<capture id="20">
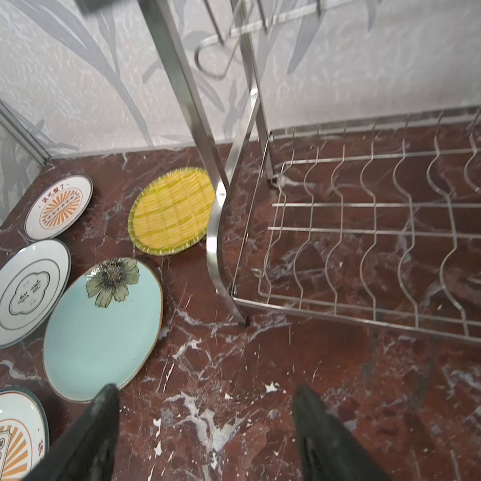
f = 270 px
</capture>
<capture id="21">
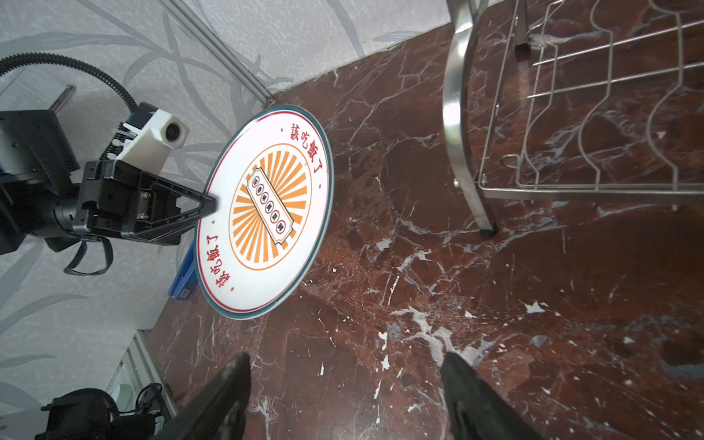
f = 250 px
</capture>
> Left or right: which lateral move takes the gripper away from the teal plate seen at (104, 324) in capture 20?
right
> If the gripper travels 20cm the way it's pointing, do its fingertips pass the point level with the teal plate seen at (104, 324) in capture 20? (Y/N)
N
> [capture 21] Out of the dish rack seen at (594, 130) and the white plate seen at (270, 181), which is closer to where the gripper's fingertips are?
the white plate
